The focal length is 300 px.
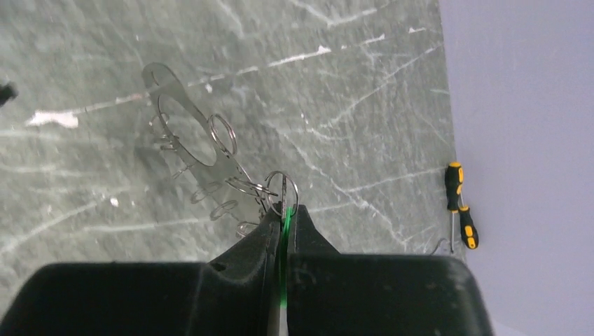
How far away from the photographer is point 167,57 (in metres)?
0.290

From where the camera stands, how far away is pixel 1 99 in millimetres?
229

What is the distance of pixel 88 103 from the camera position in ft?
0.850

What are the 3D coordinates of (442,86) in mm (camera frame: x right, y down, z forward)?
(258, -148, 557)

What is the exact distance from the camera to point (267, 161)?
1.199 ft

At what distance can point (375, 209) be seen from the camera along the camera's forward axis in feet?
1.604

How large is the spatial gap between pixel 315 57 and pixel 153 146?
8.81 inches

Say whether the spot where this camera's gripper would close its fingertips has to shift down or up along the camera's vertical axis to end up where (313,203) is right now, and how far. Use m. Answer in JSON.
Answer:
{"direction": "down", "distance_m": 0.031}

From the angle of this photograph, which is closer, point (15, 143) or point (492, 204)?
point (15, 143)

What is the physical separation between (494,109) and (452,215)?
0.225 meters

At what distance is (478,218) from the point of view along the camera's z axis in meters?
0.630

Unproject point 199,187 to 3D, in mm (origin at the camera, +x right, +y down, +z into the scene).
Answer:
(-110, 23, 322)

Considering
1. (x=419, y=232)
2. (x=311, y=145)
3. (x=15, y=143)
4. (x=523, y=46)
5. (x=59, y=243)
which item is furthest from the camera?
(x=419, y=232)

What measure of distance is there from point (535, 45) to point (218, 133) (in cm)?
48.1

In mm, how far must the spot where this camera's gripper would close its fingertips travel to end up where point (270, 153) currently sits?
223

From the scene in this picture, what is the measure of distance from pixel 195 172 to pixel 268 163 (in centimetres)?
8.8

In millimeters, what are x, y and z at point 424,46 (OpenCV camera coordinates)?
(208, -205, 516)

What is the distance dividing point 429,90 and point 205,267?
57.3cm

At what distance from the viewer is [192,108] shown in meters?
0.309

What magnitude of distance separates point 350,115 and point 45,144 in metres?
0.342

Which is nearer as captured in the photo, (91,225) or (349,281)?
(349,281)

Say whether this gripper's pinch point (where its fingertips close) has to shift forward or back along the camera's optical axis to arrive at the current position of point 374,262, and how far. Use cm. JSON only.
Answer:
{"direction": "back", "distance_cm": 11.6}

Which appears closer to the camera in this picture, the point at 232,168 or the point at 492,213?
the point at 232,168

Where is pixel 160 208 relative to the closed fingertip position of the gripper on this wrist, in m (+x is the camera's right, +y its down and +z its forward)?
(-0.136, 0.023, 0.152)

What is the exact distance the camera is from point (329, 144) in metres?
0.418

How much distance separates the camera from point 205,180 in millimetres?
326

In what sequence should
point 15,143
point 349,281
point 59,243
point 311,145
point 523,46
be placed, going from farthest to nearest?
point 523,46 > point 311,145 > point 59,243 > point 15,143 > point 349,281
